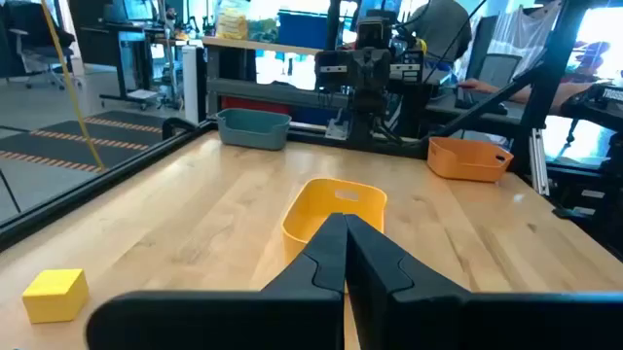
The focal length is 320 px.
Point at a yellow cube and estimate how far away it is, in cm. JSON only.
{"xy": [54, 296], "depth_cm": 24.4}
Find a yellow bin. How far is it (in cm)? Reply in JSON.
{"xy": [329, 195], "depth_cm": 42.6}
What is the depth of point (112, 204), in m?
0.418
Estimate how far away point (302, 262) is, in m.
0.071
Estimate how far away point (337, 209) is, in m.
0.430
